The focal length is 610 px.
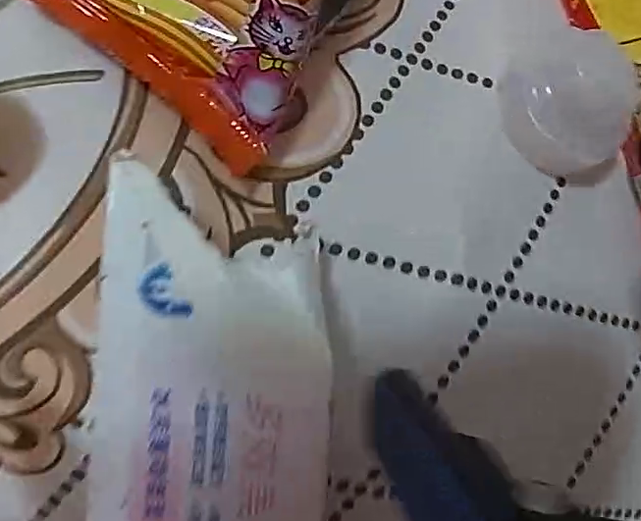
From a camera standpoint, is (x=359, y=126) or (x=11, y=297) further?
(x=359, y=126)

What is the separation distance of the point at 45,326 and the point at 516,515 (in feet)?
0.366

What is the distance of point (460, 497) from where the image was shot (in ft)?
0.280

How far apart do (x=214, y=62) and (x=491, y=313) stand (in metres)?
0.096

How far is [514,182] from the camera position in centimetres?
16.4

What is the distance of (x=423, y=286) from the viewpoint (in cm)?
15.5

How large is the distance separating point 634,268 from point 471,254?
6.1 centimetres

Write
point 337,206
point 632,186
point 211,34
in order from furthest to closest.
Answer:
point 632,186
point 337,206
point 211,34

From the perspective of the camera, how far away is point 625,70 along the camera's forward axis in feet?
0.492

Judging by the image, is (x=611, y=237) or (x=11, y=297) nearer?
(x=11, y=297)

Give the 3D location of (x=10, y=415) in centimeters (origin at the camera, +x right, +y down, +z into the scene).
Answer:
(-7.3, 4.0, 12.9)

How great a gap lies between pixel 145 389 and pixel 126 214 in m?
0.034

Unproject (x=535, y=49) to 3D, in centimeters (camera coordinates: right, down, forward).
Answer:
(6.8, -6.0, 16.5)

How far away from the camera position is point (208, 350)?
0.359 feet

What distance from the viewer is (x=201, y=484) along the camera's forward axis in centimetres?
10.6

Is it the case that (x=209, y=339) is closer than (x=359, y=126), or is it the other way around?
(x=209, y=339)

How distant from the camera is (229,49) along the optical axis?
13.0 cm

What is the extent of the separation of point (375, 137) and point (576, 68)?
0.203 ft

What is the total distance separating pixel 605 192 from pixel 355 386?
97 millimetres

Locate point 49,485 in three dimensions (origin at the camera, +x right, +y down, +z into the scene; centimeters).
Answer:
(-6.3, 5.7, 13.0)

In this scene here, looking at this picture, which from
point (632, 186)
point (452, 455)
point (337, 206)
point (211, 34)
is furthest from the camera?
point (632, 186)

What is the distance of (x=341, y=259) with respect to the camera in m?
0.151

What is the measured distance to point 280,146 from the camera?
15.0cm
